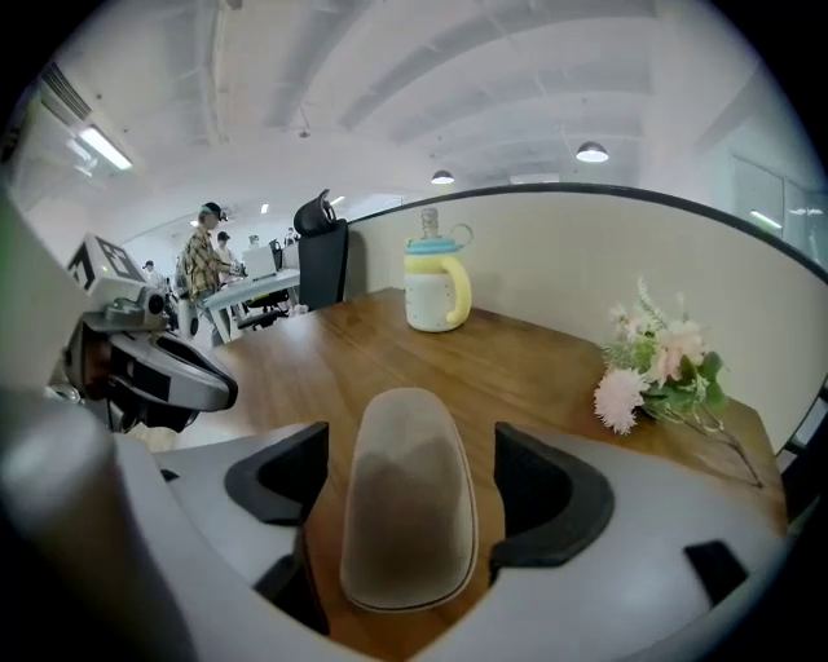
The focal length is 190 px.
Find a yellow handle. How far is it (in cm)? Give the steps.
Position in the image: (449, 263)
Endpoints: (453, 257), (461, 322)
Span in the image = sqrt((461 - 453)^2 + (322 - 257)^2) = 65 px
Actual span ≈ 10.1 cm
Distance from the camera = focal length * actual span / span in the image = 190 * 10.1 / 65 = 29.5 cm
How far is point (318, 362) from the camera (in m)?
0.300
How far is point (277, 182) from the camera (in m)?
3.038
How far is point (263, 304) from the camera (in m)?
2.241
